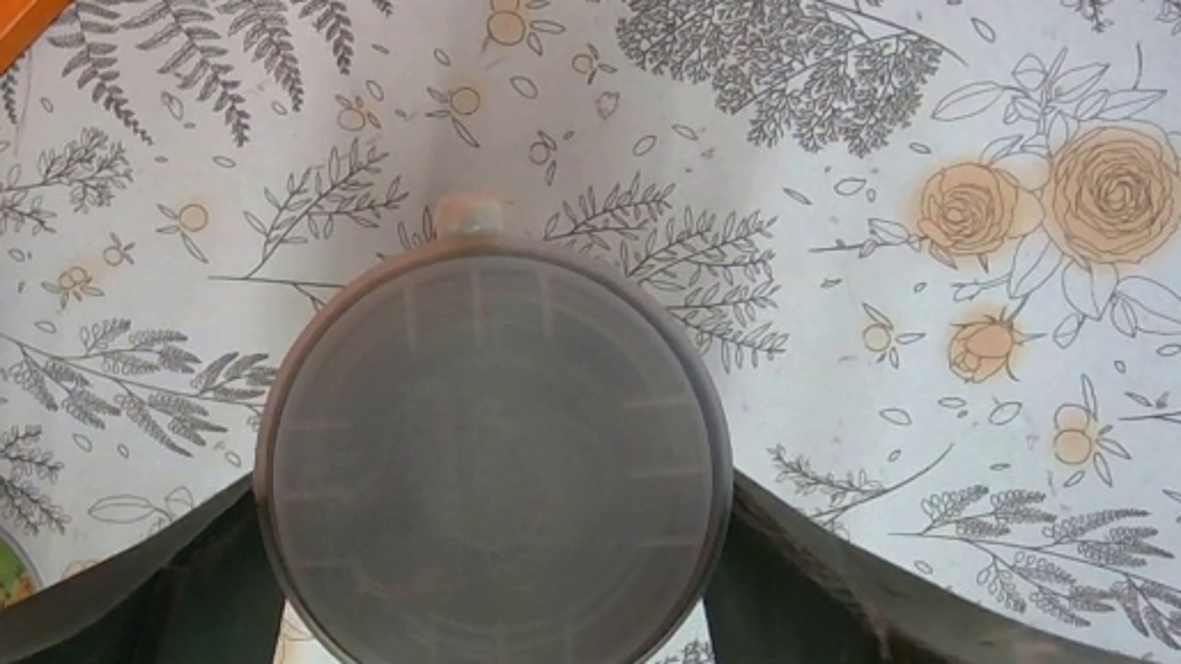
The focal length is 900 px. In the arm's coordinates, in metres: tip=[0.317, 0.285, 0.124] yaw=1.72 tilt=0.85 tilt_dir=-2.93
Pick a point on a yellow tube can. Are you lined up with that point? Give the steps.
Yellow tube can: pixel (492, 476)
Spot straight below the gripper: (495, 483)
Error right in the picture ≈ 0.002 m
Error up in the picture ≈ 0.005 m
Picture right, in the arm's axes = (cos(yaw), sin(yaw)) = (cos(1.72), sin(1.72)) = (-0.149, 0.989)
Picture up, in the arm's axes = (-sin(yaw), cos(yaw)) = (-0.989, -0.149)
Move = error right * picture right + error up * picture up = 0.002 * (-0.149, 0.989) + 0.005 * (-0.989, -0.149) = (-0.005, 0.001) m
Target = tip + move = (0.317, 0.285) + (-0.005, 0.001) = (0.312, 0.286) m
Length of the move = sqrt((-0.005)^2 + 0.001^2) = 0.005 m
Lined up (within 0.02 m)? 0.005 < 0.02, so yes
